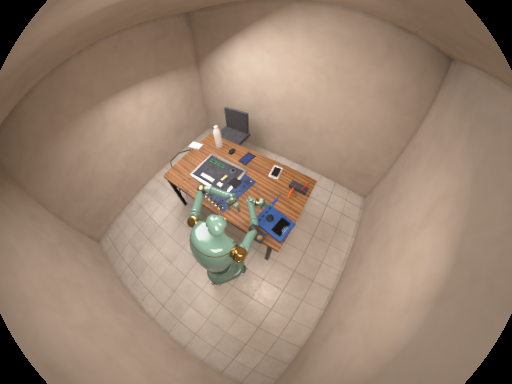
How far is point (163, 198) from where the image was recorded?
2.723 metres

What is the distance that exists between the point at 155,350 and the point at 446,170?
3.178 m

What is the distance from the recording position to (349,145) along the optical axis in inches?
86.40

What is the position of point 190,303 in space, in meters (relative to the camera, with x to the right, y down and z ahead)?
(-0.874, 1.487, 1.826)

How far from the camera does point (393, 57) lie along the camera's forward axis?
96.9 centimetres

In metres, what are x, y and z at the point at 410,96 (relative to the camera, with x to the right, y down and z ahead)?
(1.750, -1.082, 1.144)

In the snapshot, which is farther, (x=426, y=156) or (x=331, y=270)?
(x=331, y=270)

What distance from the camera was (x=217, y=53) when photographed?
210.5 cm

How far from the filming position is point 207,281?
2.012 metres

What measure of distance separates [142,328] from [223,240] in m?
1.706

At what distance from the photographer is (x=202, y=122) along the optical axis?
3496 millimetres

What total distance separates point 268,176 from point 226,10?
2.529 metres

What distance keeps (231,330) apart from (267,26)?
12.773ft

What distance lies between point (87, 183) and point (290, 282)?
3.338m

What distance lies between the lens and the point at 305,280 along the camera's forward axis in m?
2.015

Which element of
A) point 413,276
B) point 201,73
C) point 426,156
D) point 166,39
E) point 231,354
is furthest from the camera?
point 201,73

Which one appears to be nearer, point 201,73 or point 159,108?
point 159,108

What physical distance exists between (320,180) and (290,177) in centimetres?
114.7

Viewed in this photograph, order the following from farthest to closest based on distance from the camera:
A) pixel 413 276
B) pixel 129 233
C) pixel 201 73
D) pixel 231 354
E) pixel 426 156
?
pixel 201 73 → pixel 129 233 → pixel 231 354 → pixel 426 156 → pixel 413 276

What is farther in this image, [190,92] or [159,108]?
[190,92]

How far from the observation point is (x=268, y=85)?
2201 mm

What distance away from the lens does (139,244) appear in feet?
7.356

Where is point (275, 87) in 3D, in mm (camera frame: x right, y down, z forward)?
(286, -1531, 2170)
